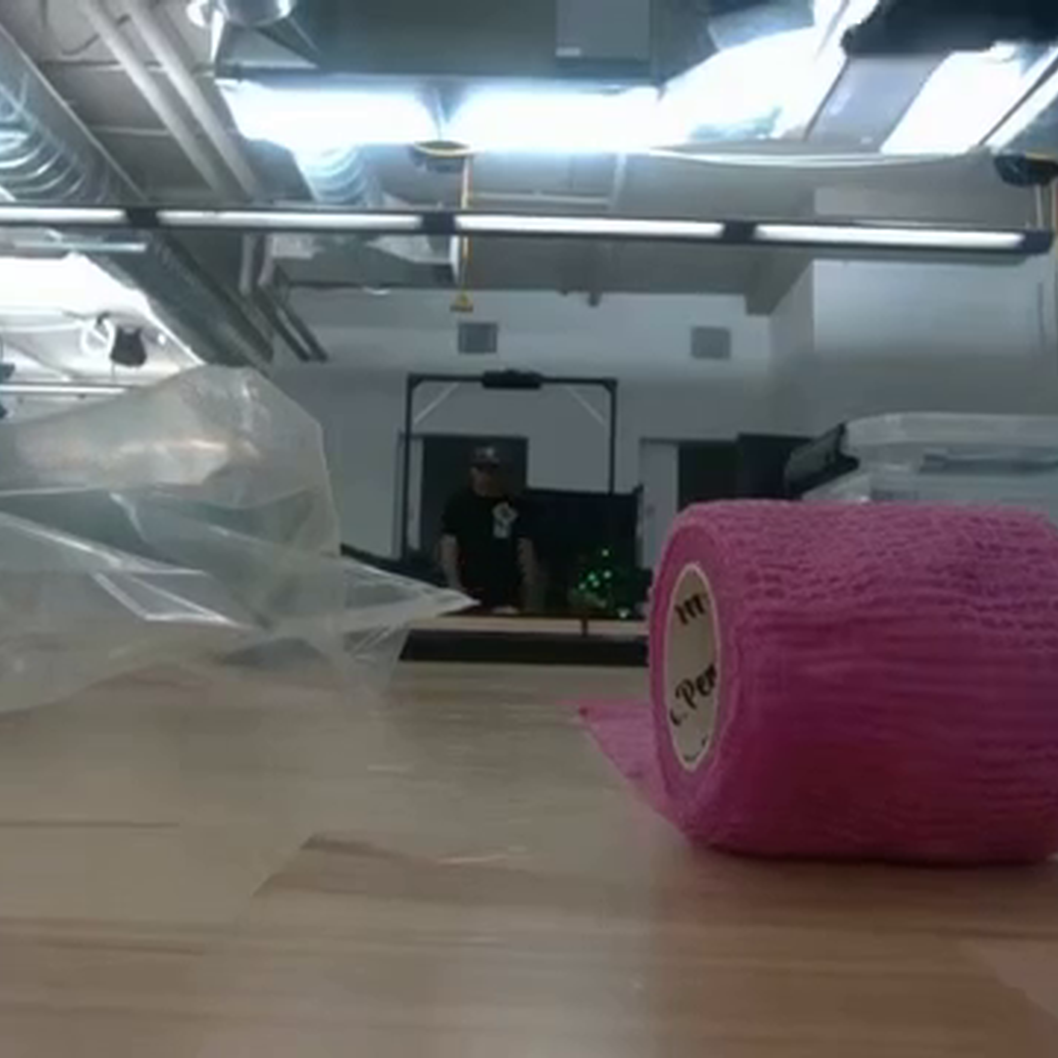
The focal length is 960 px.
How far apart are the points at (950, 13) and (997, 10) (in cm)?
1.9
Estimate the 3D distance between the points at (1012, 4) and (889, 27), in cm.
5.1
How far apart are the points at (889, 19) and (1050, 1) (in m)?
0.067
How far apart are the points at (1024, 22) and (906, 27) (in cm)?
5.0
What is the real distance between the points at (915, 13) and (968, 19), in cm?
2.3
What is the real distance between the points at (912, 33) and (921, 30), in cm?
0.4
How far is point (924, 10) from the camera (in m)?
0.439
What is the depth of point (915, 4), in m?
0.440
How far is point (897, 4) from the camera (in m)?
0.443
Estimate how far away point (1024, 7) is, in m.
0.412
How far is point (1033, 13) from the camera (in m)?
0.412
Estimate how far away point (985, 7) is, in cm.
43.1
